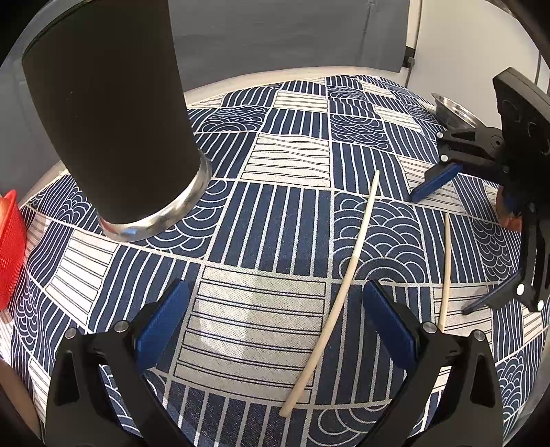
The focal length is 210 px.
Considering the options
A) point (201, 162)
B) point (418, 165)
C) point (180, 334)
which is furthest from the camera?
point (418, 165)

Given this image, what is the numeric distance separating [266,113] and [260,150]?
0.083 meters

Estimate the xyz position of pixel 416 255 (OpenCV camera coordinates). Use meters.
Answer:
(0.102, 0.023, 0.125)

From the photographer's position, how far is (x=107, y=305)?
0.335 feet

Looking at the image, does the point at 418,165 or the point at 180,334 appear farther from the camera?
the point at 418,165

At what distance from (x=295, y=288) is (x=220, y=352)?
55 mm

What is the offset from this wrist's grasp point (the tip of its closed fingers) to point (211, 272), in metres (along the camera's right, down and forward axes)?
(-0.037, -0.005, -0.009)

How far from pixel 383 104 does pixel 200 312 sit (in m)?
0.392

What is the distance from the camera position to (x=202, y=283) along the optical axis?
0.383ft

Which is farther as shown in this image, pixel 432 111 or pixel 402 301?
pixel 432 111

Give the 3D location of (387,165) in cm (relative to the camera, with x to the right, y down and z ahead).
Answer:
(11.2, -5.8, 18.2)

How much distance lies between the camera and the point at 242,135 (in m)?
0.208

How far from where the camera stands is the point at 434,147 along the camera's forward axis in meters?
0.214

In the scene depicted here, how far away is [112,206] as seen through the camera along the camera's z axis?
0.375ft

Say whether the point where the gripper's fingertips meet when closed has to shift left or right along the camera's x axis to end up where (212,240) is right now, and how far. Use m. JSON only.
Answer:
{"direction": "left", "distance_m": 0.040}

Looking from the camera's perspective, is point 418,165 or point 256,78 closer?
point 418,165

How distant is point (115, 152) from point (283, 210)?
0.384 ft

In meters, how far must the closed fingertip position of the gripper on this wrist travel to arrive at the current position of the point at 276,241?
0.024

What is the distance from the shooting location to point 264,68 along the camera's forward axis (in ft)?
1.110

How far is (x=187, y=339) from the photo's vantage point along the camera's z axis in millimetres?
97

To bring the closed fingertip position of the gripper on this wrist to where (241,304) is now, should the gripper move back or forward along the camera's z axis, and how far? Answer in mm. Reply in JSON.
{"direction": "back", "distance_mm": 20}

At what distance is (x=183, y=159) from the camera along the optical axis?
0.137 meters

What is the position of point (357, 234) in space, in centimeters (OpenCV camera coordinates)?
(5.7, 0.7, 13.6)

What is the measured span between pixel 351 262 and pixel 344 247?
12 millimetres

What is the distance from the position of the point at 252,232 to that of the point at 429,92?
822 millimetres

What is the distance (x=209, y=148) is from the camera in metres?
0.197

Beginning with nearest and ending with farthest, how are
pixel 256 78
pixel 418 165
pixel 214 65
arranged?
1. pixel 418 165
2. pixel 214 65
3. pixel 256 78
